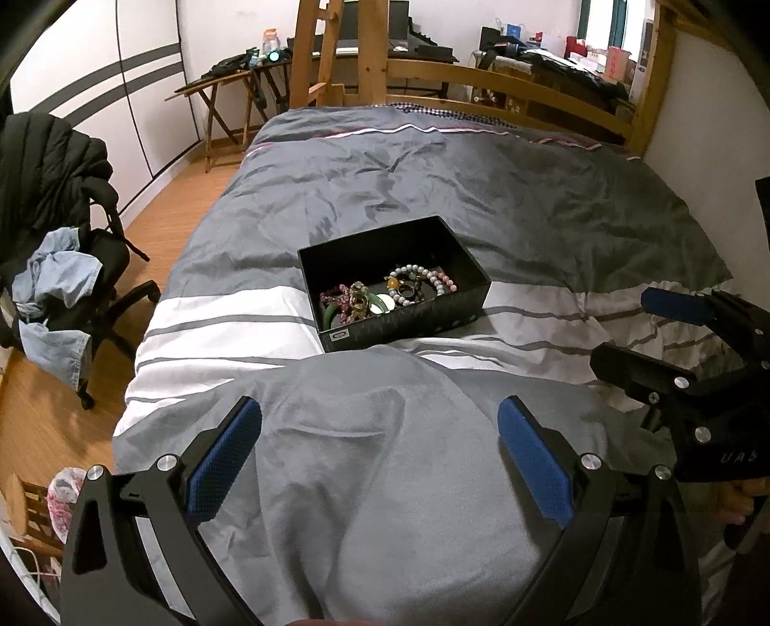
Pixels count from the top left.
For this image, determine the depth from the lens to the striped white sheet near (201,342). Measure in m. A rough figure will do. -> About 0.29 meters.
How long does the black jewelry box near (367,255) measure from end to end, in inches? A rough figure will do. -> About 8 inches.
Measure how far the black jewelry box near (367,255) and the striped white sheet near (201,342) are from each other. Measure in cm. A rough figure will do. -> About 22 centimeters.
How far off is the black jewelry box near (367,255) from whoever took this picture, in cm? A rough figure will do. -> About 35 centimeters.
